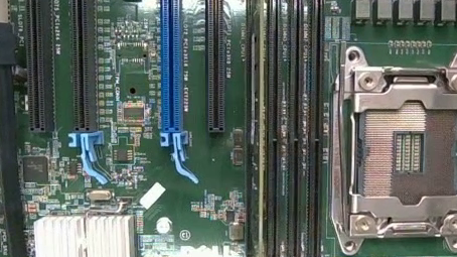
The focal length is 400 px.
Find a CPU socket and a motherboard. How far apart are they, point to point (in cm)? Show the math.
CPU socket: pixel (406, 124), depth ≈ 19.5 cm
Motherboard: pixel (184, 89), depth ≈ 19.1 cm
Gap in the image plane ≈ 11.0 cm
Depth gap = 19.5 - 19.1 = 0.4 cm
Total distance = √(gap in the image plane² + depth gap²) = √(11.0² + 0.4²) = 11.0 cm
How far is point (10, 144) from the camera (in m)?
0.179
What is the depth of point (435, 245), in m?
0.203
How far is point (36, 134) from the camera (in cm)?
19.0
